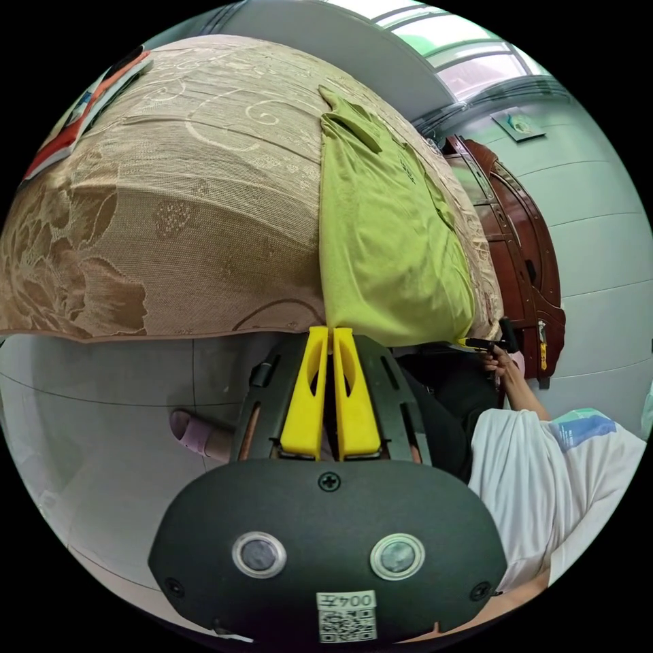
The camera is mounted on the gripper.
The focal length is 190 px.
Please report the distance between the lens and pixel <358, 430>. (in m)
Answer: 0.07 m
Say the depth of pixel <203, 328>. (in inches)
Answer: 9 in
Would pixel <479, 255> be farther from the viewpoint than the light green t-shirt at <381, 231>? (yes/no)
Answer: Yes
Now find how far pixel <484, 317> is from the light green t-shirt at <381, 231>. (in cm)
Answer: 95 cm
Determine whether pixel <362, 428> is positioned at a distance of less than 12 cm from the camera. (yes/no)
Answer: Yes
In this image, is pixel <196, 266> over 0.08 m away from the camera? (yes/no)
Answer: Yes
